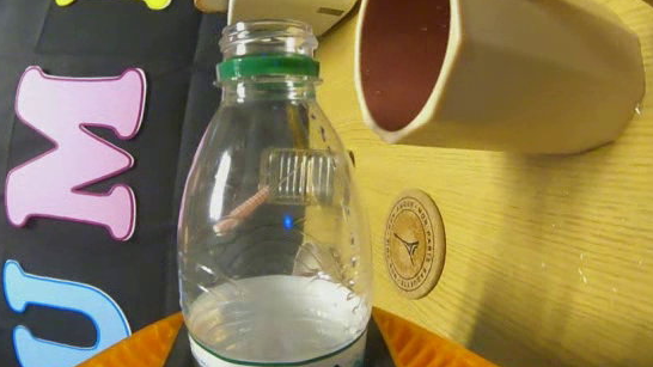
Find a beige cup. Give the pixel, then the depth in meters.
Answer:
[501, 54], 0.086 meters

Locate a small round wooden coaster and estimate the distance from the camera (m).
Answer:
(414,243), 0.298 m

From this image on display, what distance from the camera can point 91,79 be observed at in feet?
2.053

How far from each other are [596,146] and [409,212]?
18.1 centimetres

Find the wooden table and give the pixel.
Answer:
[645,246]

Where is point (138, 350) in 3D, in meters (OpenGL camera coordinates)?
(-0.057, -0.062, -0.102)

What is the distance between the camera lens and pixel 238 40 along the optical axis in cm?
10.0

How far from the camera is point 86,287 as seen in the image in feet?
2.019

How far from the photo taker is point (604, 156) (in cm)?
14.2

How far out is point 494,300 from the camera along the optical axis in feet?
0.683

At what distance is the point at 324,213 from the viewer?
4.07 inches

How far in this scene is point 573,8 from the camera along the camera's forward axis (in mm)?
92

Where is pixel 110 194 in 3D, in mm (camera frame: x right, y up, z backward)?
(-387, -29, -631)

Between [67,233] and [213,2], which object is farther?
[67,233]

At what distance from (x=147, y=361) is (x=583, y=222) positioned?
0.606 ft

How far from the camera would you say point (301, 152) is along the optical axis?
0.102 m

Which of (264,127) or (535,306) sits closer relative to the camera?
(264,127)

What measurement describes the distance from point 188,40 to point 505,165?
2.171 feet

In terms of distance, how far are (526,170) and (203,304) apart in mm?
176

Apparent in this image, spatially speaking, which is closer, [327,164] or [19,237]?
[327,164]

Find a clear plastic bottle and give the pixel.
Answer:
(274,222)
